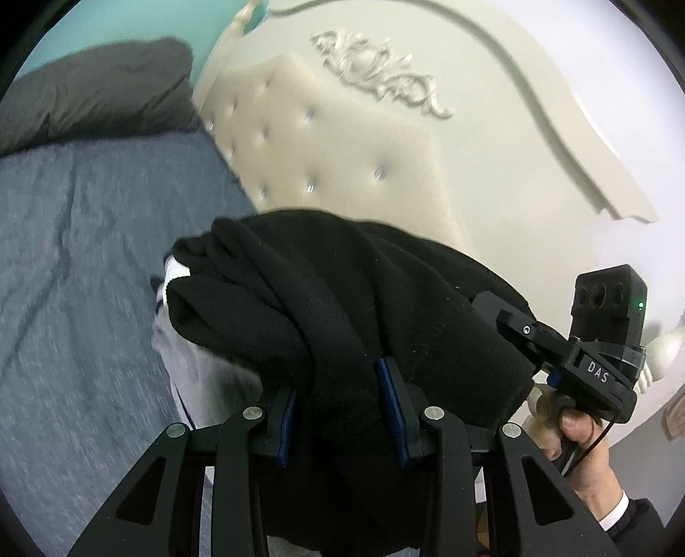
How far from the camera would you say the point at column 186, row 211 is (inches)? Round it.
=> About 17 in
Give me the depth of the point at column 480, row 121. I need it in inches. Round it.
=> About 11 in
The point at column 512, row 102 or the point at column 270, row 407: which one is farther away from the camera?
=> The point at column 512, row 102
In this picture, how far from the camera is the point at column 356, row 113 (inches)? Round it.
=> About 14 in
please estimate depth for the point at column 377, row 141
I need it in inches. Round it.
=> About 14 in
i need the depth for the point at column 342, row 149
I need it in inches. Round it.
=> About 15 in
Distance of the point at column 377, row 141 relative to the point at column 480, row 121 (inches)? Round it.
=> About 6 in
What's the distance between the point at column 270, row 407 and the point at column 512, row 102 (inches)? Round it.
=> About 16 in
